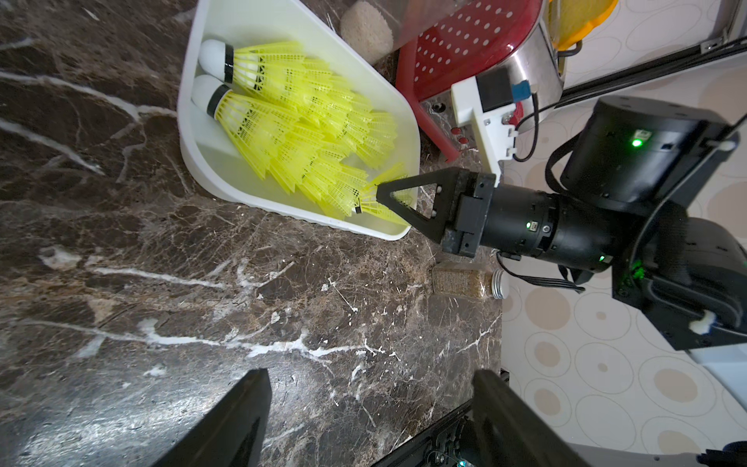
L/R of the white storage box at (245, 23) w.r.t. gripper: left
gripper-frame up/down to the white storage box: up by 13.5 cm
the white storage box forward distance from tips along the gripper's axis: 20.0 cm
